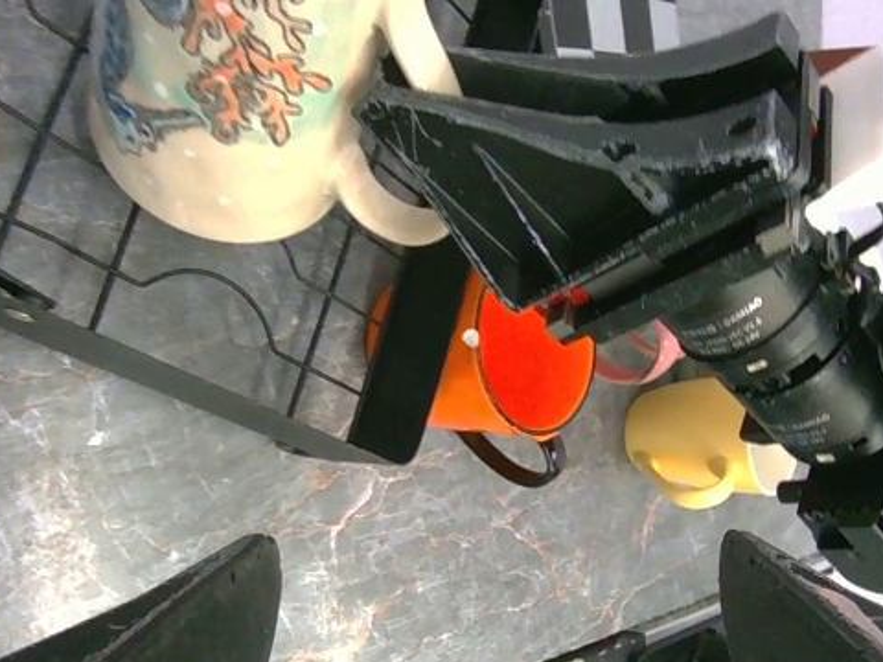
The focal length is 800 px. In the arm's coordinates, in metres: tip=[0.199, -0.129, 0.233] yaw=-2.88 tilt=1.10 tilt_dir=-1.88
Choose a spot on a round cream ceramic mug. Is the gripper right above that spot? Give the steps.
Round cream ceramic mug: at (230, 78)
Spot straight below the gripper: (68, 483)
Offset right in the picture ≈ 0.004 m
Offset up in the picture ≈ 0.120 m
Picture right, in the arm's axes = (cos(yaw), sin(yaw)) = (cos(-2.88), sin(-2.88)) = (-0.966, -0.259)
Picture up, in the arm's axes = (-sin(yaw), cos(yaw)) = (0.259, -0.966)
Move = offset right × picture right + offset up × picture up = 0.004 × (-0.966, -0.259) + 0.120 × (0.259, -0.966) = (0.027, -0.117) m
Goal = tip + move = (0.199, -0.129) + (0.027, -0.117) = (0.226, -0.246) m
Length of the move = √(0.027² + (-0.117)²) = 0.120 m
Lined up (within 0.02 m)? 0.120 ≥ 0.02, so no
